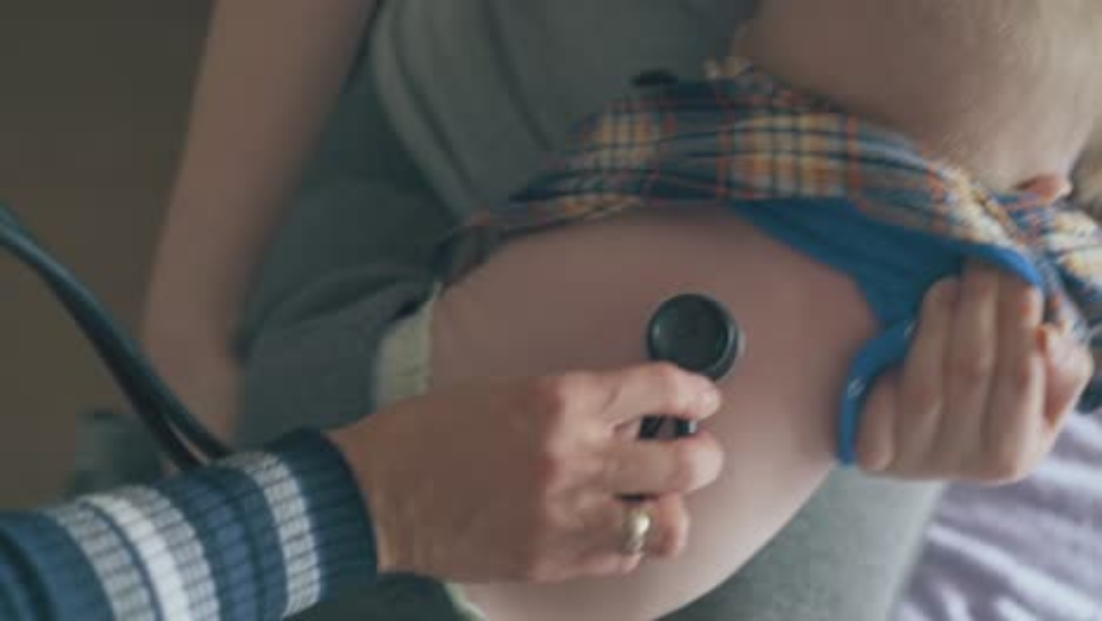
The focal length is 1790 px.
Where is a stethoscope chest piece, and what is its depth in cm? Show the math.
Position in the image: (693, 342)
Edges: (653, 436), (707, 297)
Apparent size = √((707 - 653)² + (436 - 297)²) = 149 px
Real size ≈ 6.3 cm
Distance = focal length × real size / apparent size = 1790 × 6.3 / 149 = 75.7 cm
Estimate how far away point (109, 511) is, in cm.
71.2
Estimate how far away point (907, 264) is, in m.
0.783
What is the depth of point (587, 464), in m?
0.745
